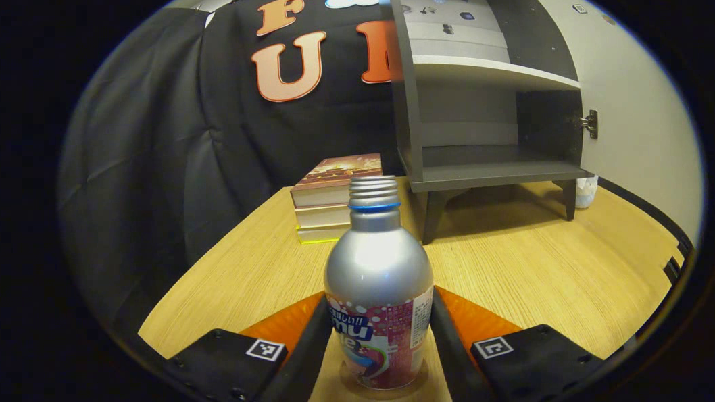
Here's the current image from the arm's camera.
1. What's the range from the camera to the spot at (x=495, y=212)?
I'd say 15.8 inches.
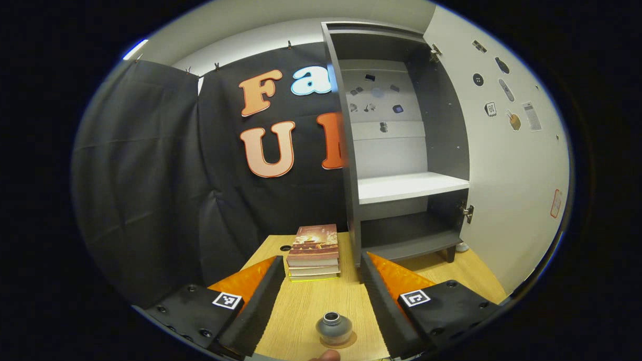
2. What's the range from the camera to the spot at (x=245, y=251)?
I'd say 36.1 inches.
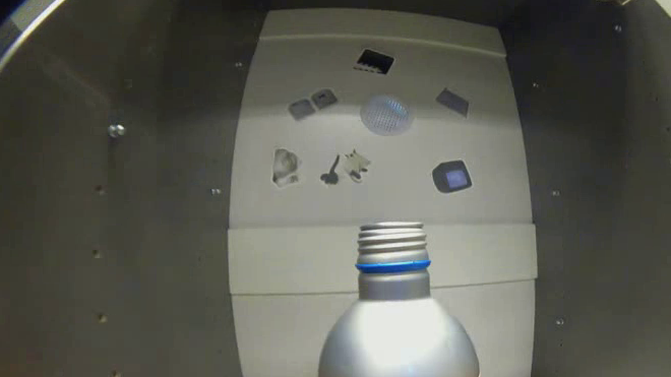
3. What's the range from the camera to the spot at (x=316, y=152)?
I'd say 14.5 inches.
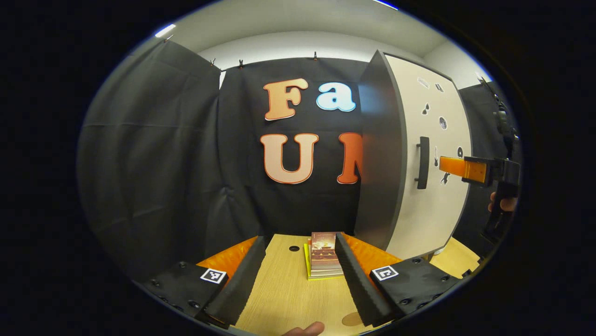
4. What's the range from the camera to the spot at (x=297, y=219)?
I'd say 33.1 inches.
